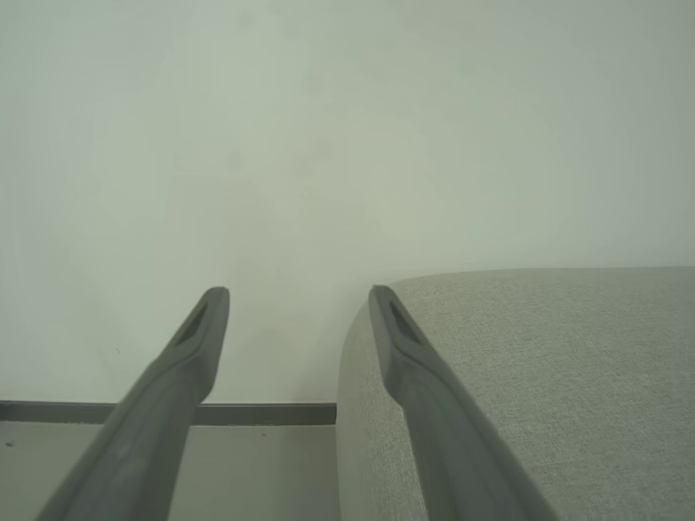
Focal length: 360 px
Depth estimate for the point at (x=500, y=39), please.
a. 10 inches
b. 15 inches
b. 15 inches
What's the depth of the point at (x=3, y=132) in this frame?
a. 8 inches
b. 29 inches
c. 15 inches
d. 4 inches
c. 15 inches
Any idea how far the point at (x=510, y=278) is from the point at (x=150, y=134)?
a. 17 inches
b. 8 inches
a. 17 inches
If you stretched a string from the point at (x=436, y=66) straight to the point at (x=474, y=293), how long would it be?
a. 9 inches
b. 5 inches
a. 9 inches
